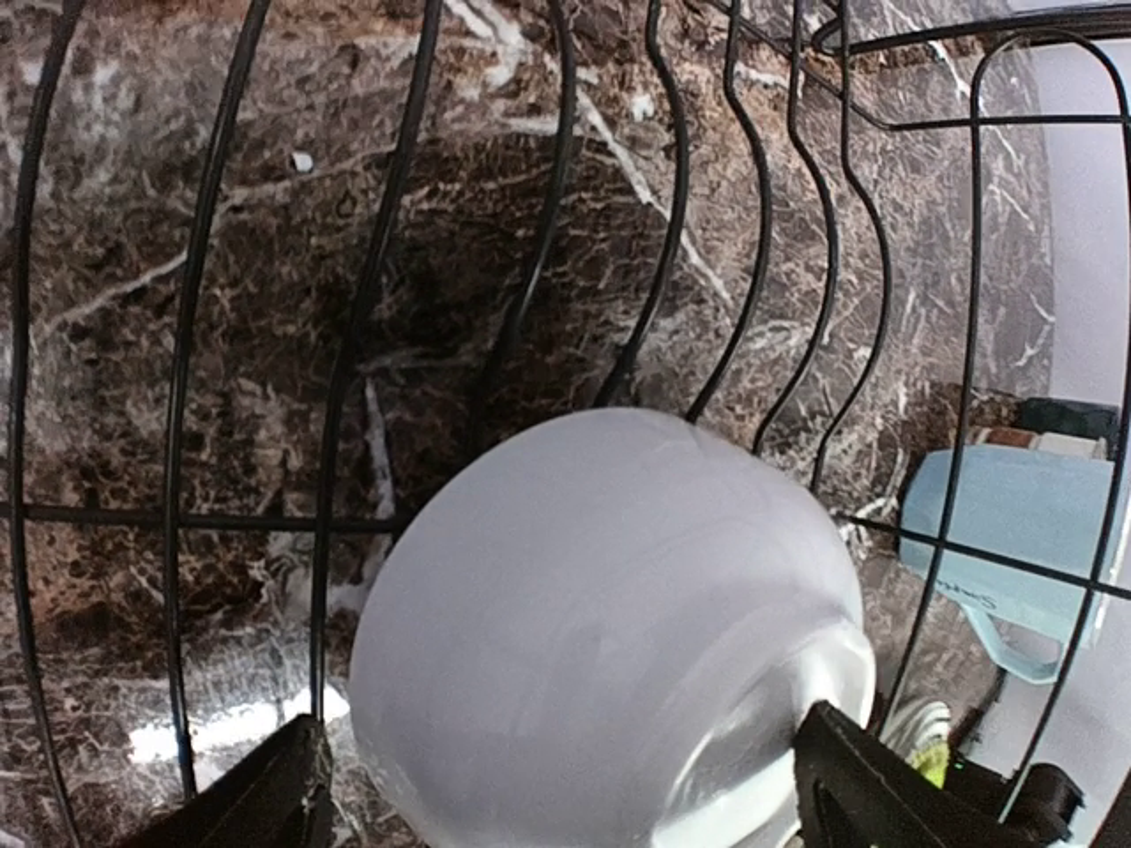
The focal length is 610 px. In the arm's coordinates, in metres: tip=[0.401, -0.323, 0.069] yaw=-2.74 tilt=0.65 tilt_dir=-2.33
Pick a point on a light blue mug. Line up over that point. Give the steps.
Light blue mug: at (1027, 504)
Where the gripper would land: (565, 747)
Gap right in the picture ≈ 0.226 m
Gap up in the picture ≈ -0.002 m
Picture right, in the arm's axes = (cos(yaw), sin(yaw)) = (cos(-2.74), sin(-2.74)) = (-0.920, -0.391)
Picture up, in the arm's axes = (-sin(yaw), cos(yaw)) = (0.391, -0.920)
Move = gap right * picture right + gap up * picture up = 0.226 * (-0.920, -0.391) + (-0.002) * (0.391, -0.920) = (-0.209, -0.087) m
New position = tip + move = (0.401, -0.323) + (-0.209, -0.087) = (0.192, -0.410) m
Length of the move = sqrt((-0.209)^2 + (-0.087)^2) = 0.226 m
Lined up already (within 0.02 m)? 0.226 >= 0.02, so no
